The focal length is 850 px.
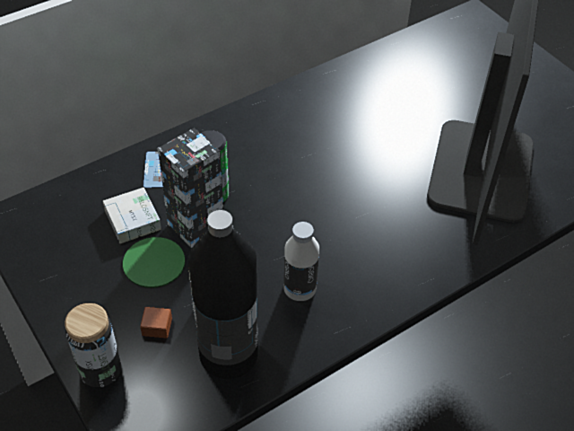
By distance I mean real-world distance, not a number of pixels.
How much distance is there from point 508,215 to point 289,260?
0.42 m

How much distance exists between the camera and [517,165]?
4.978 feet

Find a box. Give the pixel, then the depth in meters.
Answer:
(132, 215), 1.404 meters

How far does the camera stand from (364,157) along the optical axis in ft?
5.04

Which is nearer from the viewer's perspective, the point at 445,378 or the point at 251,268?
the point at 251,268

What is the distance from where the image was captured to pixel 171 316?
4.270 feet

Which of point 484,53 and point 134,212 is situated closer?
point 134,212

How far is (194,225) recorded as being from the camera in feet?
4.47

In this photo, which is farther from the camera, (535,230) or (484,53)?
(484,53)

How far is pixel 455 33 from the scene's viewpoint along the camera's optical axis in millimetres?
1776

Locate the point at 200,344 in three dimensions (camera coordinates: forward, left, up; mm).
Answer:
(1205, 123, -183)

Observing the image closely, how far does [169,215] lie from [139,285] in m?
0.13

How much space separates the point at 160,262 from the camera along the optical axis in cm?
137.0

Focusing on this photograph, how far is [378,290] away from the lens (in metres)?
1.35

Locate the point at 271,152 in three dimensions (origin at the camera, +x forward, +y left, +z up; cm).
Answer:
(154.2, 2.9, 11.5)

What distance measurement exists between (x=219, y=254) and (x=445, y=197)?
0.56 metres

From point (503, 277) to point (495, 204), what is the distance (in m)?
1.08

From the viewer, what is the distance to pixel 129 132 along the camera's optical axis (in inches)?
71.85
